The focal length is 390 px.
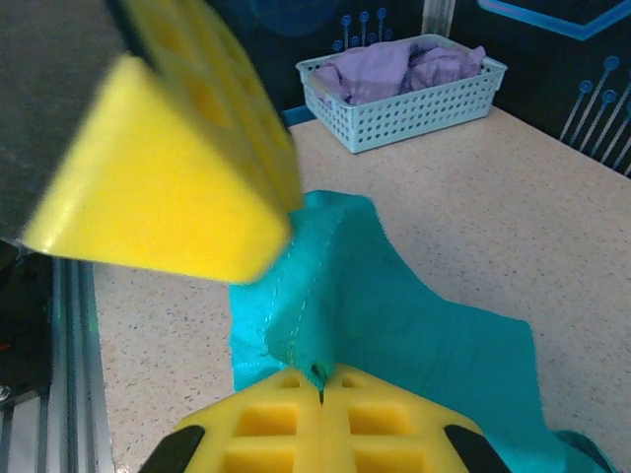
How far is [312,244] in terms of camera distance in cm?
7.7

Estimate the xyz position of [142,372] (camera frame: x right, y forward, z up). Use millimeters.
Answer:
(-167, 367, -127)

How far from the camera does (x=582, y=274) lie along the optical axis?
423 millimetres

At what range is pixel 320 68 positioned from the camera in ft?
2.096

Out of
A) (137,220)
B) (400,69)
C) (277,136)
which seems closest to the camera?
(137,220)

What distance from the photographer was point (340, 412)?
6.7 cm

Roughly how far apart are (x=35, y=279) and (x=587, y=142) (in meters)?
0.775

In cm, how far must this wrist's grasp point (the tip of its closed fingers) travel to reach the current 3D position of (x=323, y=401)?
2.2

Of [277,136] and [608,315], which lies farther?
[608,315]

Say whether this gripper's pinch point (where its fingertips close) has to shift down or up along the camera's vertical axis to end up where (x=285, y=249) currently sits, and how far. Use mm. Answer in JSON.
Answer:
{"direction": "up", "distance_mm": 33}

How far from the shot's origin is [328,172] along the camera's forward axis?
1.899 feet

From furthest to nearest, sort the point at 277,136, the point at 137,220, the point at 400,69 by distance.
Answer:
the point at 400,69 > the point at 277,136 > the point at 137,220

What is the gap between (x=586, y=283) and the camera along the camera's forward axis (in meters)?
0.416

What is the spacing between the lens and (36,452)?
0.321 m

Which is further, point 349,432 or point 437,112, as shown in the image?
point 437,112

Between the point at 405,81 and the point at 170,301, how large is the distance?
1.606 ft

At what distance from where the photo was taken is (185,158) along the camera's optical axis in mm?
59

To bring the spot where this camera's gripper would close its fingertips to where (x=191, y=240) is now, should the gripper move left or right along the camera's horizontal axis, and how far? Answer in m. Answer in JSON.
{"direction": "left", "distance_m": 0.023}

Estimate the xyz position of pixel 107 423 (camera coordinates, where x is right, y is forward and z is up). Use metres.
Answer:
(-0.184, 0.336, -0.161)

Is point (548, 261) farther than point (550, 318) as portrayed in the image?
Yes

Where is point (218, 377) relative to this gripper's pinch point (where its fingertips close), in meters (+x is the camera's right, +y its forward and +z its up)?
(-0.094, 0.267, -0.094)

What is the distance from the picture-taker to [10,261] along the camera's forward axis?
1.151 feet

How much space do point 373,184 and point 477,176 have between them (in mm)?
152

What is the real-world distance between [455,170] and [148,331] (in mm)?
461

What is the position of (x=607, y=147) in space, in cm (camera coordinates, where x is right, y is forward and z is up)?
(42.2, 55.4, 13.5)

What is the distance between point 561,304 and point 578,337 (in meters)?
0.038

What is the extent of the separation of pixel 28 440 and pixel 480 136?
2.265 ft
